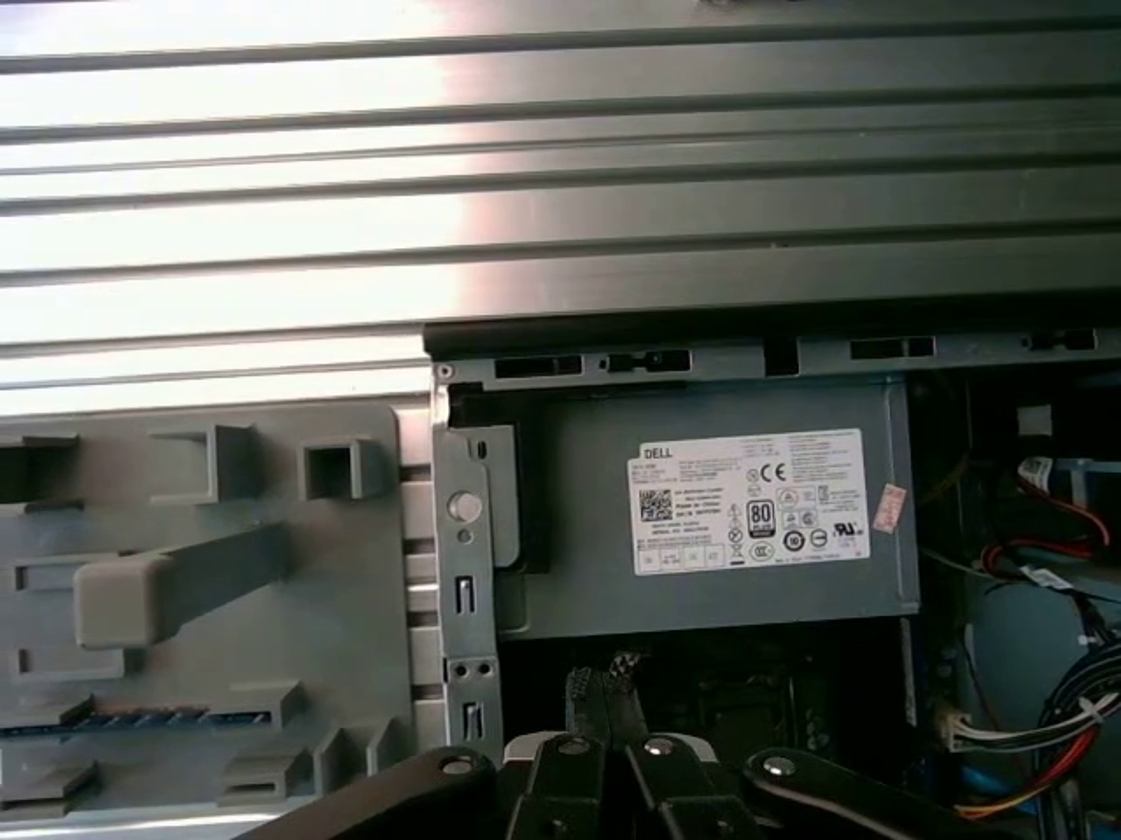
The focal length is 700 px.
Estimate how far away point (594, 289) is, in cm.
38.5
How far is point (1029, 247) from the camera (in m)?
0.390
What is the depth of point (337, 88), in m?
0.387
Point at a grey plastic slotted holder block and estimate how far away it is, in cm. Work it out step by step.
Pixel: (228, 447)
Endpoints: (205, 429), (205, 503)
Size in the image = 503 - 429 = 74 px
Actual size ≈ 3.6 cm
Distance = focal length * actual size / size in the image = 700 * 3.6 / 74 = 34.1 cm
